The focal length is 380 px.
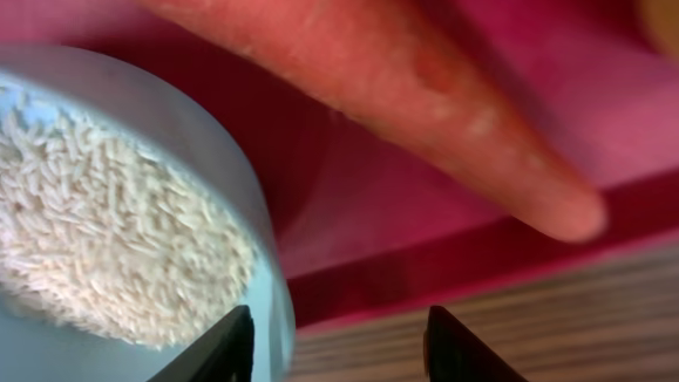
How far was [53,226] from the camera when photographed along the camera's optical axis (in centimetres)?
11.3

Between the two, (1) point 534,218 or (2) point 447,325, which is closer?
(2) point 447,325

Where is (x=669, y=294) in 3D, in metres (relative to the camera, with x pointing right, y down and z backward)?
(0.125, 0.039, -0.141)

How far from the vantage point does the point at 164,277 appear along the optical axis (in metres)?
0.120

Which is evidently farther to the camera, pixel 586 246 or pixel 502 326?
pixel 502 326

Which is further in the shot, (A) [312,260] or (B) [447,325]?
(A) [312,260]

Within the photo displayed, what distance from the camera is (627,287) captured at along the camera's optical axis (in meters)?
0.140

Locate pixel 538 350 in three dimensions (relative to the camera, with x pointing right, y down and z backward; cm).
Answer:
(8.4, 6.7, -15.8)

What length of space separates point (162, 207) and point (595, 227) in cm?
12.3

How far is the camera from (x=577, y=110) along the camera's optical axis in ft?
0.348

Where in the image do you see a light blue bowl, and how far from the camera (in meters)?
(14, 372), 0.118 meters

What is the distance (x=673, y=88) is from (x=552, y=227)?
0.163ft

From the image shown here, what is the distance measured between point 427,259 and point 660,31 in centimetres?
8.6

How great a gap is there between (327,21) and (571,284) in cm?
13.1

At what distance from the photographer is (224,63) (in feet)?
0.339

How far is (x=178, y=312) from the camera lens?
0.125 meters

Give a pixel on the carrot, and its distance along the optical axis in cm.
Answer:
[413,86], 7.8 cm

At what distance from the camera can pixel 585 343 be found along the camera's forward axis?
0.511ft

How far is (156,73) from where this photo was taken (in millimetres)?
105
